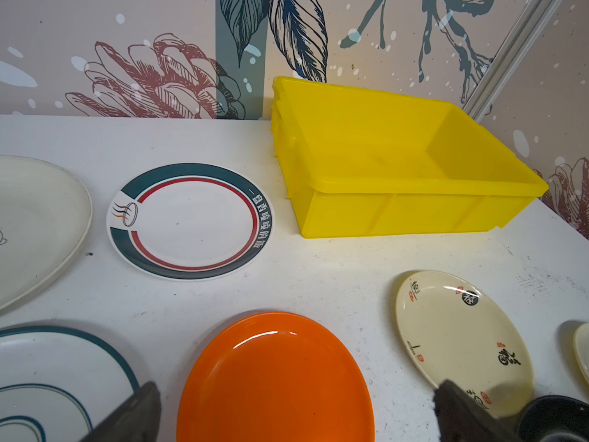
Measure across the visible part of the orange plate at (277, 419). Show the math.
Real span: about 15.3 cm
Opposite edges: (181, 400), (370, 400)
Span in the image = 370 - 181 = 189 px
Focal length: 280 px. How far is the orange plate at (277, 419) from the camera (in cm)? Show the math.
Distance from the camera = focal length * real span / span in the image = 280 * 15.3 / 189 = 22.7 cm
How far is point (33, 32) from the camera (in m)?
0.355
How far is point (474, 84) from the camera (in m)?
0.696
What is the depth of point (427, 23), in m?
0.546
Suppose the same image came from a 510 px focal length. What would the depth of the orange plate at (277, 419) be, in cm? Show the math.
Distance from the camera = focal length * real span / span in the image = 510 * 15.3 / 189 = 41.3 cm
